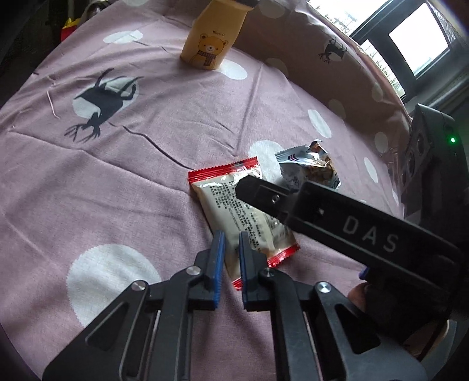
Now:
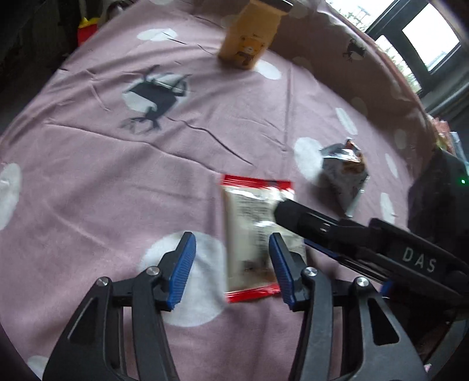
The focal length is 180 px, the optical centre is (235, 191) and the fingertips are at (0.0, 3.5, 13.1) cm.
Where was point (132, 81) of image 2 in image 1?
[85, 87]
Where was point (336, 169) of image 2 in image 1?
[297, 176]
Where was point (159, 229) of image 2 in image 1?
[86, 240]
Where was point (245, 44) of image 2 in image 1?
[206, 43]
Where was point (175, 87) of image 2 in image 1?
[124, 91]
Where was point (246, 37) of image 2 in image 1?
[207, 35]
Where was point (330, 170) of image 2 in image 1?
[290, 177]
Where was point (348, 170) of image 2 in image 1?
[312, 177]
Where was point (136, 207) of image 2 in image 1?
[68, 218]
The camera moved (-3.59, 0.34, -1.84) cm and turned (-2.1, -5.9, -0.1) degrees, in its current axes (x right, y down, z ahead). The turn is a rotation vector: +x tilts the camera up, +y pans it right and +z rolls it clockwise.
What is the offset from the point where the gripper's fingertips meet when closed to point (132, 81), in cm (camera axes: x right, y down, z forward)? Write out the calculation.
Match in image 1: (85, 87)
Lens distortion: too large to triangulate
Depth by eye ≈ 14.5 cm
Right of the camera ≈ -11.1 cm
Down from the camera ≈ -11.9 cm
From the fingertips = (right, down, depth) − fingertips = (-11.1, -11.9, 14.5) − (0.0, 3.5, 13.1) = (-11.1, -15.4, 1.4) cm
Between the fingers? no
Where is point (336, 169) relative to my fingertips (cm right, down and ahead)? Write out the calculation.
Match in image 1: (297, 176)
Lens distortion: too large to triangulate
Depth by eye ≈ 17.9 cm
Right of the camera ≈ 11.4 cm
Down from the camera ≈ -2.5 cm
From the fingertips = (right, down, depth) − fingertips = (11.4, -2.5, 17.9) − (0.0, 3.5, 13.1) = (11.4, -6.0, 4.8) cm
Between the fingers? no
